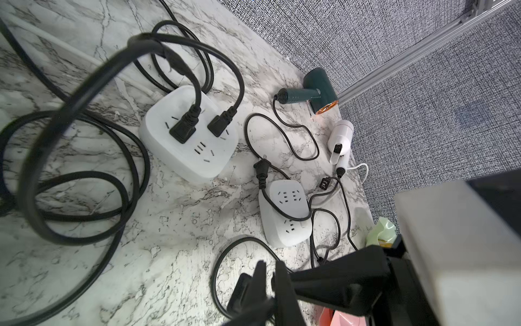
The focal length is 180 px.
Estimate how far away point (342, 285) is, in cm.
10.9
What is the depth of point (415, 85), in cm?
65.2
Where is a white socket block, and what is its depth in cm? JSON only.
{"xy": [198, 159], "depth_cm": 20.2}
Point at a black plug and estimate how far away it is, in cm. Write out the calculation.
Pixel: (183, 129)
Edges: (175, 138), (200, 110)
Apparent span = sqrt((200 - 175)**2 + (138 - 110)**2) = 38 px
Actual span ~ 3.9 cm
Distance = focal length * actual span / apparent span = 180 * 3.9 / 38 = 18.5 cm
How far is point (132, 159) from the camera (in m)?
0.18
